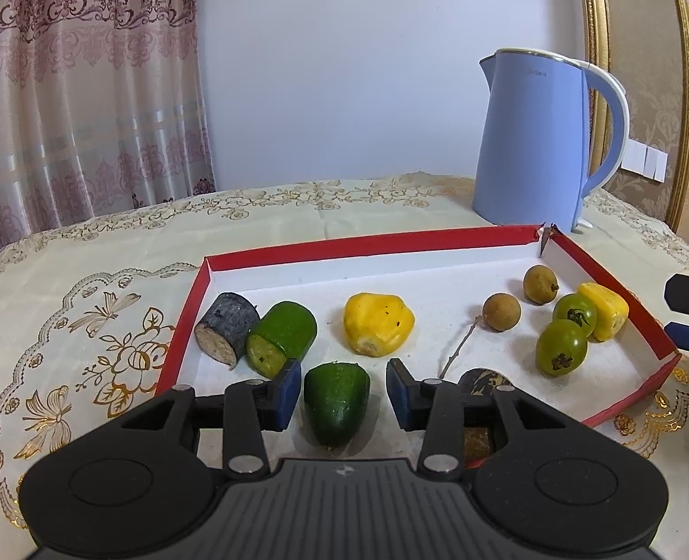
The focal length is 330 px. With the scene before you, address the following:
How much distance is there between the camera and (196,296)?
216mm

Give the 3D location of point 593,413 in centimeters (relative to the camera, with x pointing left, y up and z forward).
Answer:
(-15.0, -7.9, 14.6)

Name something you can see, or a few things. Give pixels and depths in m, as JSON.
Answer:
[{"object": "tablecloth", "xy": [103, 280], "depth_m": 0.289}, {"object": "sheer curtain", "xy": [94, 111], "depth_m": 0.634}, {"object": "red-rimmed tray", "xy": [374, 247], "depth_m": 0.267}]

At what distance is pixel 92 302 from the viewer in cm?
25.5

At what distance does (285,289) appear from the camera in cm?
26.3

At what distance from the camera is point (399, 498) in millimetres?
51

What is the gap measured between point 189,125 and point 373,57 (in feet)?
2.318

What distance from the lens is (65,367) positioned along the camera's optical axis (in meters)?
0.182

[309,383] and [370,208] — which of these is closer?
[309,383]

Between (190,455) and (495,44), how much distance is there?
3.403 feet

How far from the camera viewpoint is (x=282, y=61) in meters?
0.895

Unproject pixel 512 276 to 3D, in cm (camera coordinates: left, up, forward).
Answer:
(-14.8, 0.4, 26.7)

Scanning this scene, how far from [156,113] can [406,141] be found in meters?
0.834

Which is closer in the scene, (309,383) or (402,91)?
(309,383)

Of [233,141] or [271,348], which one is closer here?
[271,348]

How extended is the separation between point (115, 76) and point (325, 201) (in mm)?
846

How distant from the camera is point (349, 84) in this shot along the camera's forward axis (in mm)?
890

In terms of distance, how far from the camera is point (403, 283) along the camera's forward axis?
264mm
